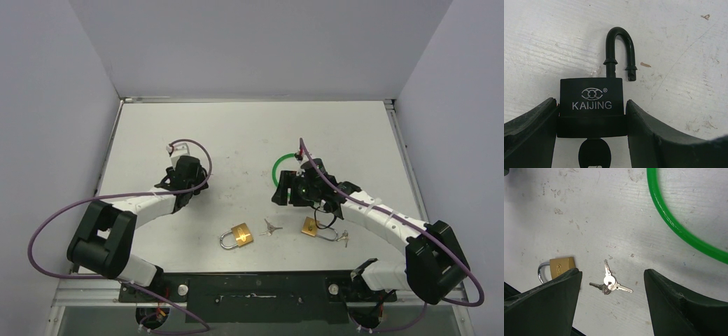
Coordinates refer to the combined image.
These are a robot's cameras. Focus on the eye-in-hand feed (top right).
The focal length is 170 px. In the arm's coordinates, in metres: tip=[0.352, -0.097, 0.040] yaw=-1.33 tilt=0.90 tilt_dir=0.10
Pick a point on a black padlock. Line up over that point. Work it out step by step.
Black padlock: at (591, 100)
Where the gripper would land: (591, 102)
Offset right in the image ≈ -0.001 m
Offset up in the image ≈ 0.002 m
Image right, in the arm's axes = (cos(yaw), sin(yaw)) = (cos(-1.33), sin(-1.33)) = (0.238, -0.971)
Image up, in the arm's axes = (-sin(yaw), cos(yaw)) = (0.971, 0.238)
Move = offset right × image right + offset up × image up = -0.001 × (0.238, -0.971) + 0.002 × (0.971, 0.238) = (0.002, 0.001) m
Goal = tip + move = (0.352, -0.097) + (0.002, 0.001) = (0.354, -0.096) m
Length of the move = √(0.002² + 0.001²) = 0.002 m
Lined up to begin with (within 0.02 m)? 0.002 < 0.02, so yes
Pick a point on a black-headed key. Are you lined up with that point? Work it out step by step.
Black-headed key: at (594, 156)
Where the gripper would land: (591, 102)
Offset right in the image ≈ 0.001 m
Offset up in the image ≈ -0.042 m
Image right, in the arm's axes = (cos(yaw), sin(yaw)) = (cos(-1.33), sin(-1.33)) = (0.238, -0.971)
Image up, in the arm's axes = (-sin(yaw), cos(yaw)) = (0.971, 0.238)
Move = offset right × image right + offset up × image up = 0.001 × (0.238, -0.971) + (-0.042) × (0.971, 0.238) = (-0.041, -0.011) m
Goal = tip + move = (0.352, -0.097) + (-0.041, -0.011) = (0.311, -0.108) m
Length of the move = √((-0.041)² + (-0.011)²) = 0.042 m
Lined up (within 0.02 m)? 0.042 ≥ 0.02, so no
